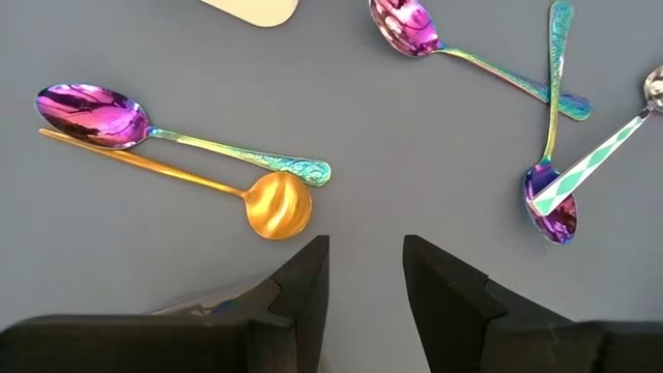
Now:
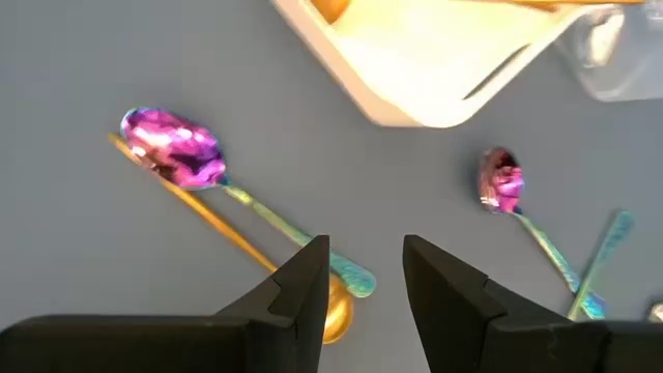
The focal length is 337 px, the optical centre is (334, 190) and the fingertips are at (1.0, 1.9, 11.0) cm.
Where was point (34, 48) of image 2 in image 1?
out of view
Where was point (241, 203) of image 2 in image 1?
[176, 144]
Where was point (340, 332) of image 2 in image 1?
[299, 219]
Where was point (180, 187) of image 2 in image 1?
[114, 148]
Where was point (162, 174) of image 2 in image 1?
[93, 143]
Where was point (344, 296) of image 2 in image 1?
[300, 187]
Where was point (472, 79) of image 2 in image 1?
out of view
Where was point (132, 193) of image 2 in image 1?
[77, 171]
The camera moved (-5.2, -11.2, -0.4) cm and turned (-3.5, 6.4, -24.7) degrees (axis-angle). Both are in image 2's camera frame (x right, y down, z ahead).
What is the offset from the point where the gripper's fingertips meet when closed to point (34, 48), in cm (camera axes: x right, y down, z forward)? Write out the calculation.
Match in image 1: out of view, so can't triangulate
Estimated depth: about 20.3 cm
Right of the camera: about -18.3 cm
Down from the camera: about -8.7 cm
Offset = (right, down, depth) - fingertips = (-18.3, -8.7, 20.3) - (1.0, 1.9, 11.0) = (-19.3, -10.6, 9.3) cm
Between the fingers? no
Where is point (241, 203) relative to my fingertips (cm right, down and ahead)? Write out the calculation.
Match in image 1: (176, 144)
Lens distortion: small
Corrected for the turn = (176, 144) rotated by (3.5, -6.4, 24.7) degrees = (167, 45)
Shift in y = 45 - 203 = -158 px
Pixels from centre = 45 - 190 = -145 px
Depth = (focal length * move down - pixels from centre * move ahead) / shift = (337 * (-11.2) - (-145) * (-0.4)) / (-158) = (-3774.4 - 58) / (-158) = -3832.4 / (-158) = 24.3 cm
Right of the camera = (x - centre x) * depth / focal length = (241 - 334) * 24.3 / 337 = -6.7 cm
Down from the camera = (y - centre y) * depth / focal length = (203 - 190) * 24.3 / 337 = 0.9 cm
Offset = (right, down, depth) - fingertips = (-6.7, 0.9, 24.3) - (1.0, 1.9, 11.0) = (-7.7, -1.0, 13.3) cm
Between the fingers? no
